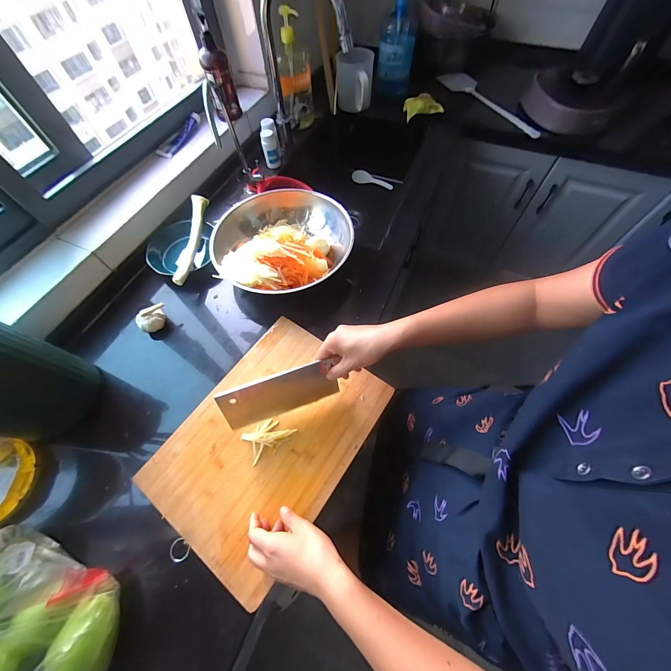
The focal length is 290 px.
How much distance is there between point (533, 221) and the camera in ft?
3.619

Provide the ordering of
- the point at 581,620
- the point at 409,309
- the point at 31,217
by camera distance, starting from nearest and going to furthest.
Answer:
the point at 581,620 → the point at 31,217 → the point at 409,309

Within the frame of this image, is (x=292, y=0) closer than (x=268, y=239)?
No

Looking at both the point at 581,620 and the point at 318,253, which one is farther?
the point at 318,253

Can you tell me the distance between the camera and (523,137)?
0.991 meters

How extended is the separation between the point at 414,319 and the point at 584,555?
279mm

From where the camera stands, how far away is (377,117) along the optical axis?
102.7 centimetres

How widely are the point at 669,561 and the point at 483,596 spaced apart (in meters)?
0.223

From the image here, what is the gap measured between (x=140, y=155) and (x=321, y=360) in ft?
2.506

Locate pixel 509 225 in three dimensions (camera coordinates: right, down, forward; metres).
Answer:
(0.679, -0.430, 1.135)

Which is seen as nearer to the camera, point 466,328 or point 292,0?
point 466,328

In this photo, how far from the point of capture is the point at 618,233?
1.021m

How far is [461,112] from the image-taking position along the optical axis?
1.058 meters

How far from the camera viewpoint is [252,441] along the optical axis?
1.574 feet

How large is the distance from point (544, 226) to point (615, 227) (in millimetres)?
210

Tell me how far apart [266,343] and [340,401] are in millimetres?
185

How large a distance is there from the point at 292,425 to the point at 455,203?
1.043 meters

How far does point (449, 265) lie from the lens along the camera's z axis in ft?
4.235

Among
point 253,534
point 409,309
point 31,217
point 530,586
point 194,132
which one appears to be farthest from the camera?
point 409,309

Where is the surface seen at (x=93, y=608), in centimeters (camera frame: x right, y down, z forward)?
(-30.6, 34.5, 36.7)

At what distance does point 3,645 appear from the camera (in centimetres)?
31.4

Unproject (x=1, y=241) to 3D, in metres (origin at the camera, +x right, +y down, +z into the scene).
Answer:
(-0.666, -0.187, 0.578)

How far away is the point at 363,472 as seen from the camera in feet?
2.167
